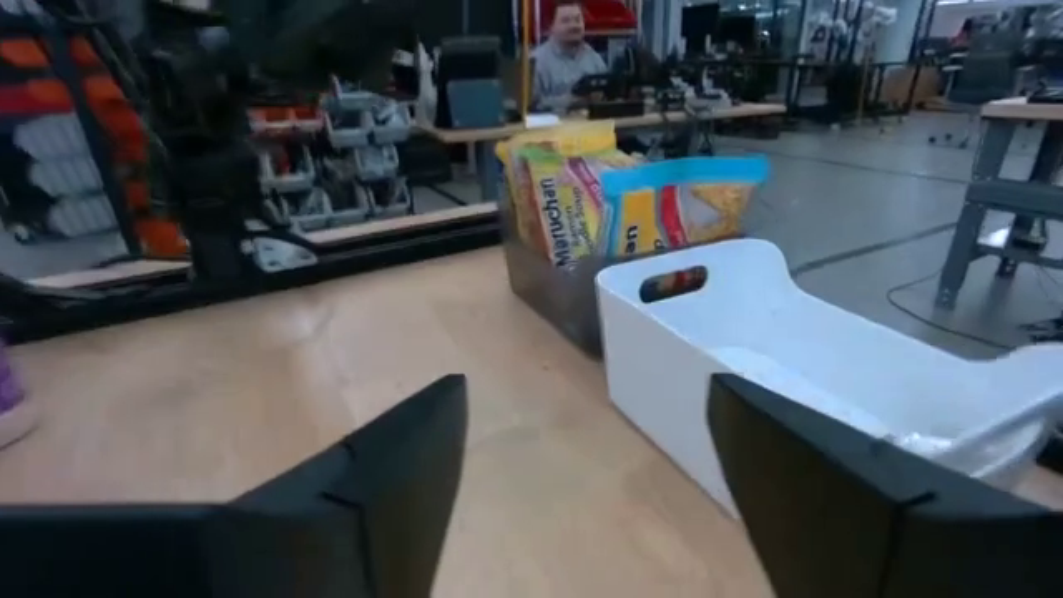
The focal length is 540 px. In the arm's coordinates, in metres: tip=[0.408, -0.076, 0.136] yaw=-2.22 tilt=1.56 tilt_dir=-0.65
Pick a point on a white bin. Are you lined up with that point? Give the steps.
White bin: at (781, 359)
Spot straight below the gripper: below the image
Error right in the image ≈ 0.153 m
Error up in the image ≈ 0.239 m
Image right, in the arm's axes = (cos(yaw), sin(yaw)) = (cos(-2.22), sin(-2.22)) = (-0.605, -0.797)
Image up, in the arm's axes = (-sin(yaw), cos(yaw)) = (0.797, -0.605)
Move = error right × image right + error up × image up = 0.153 × (-0.605, -0.797) + 0.239 × (0.797, -0.605) = (0.098, -0.267) m
New position = tip + move = (0.408, -0.076) + (0.098, -0.267) = (0.506, -0.343) m
Distance to move = √(0.098² + (-0.267)²) = 0.284 m
Lined up (within 0.02 m)? 0.284 ≥ 0.02, so no
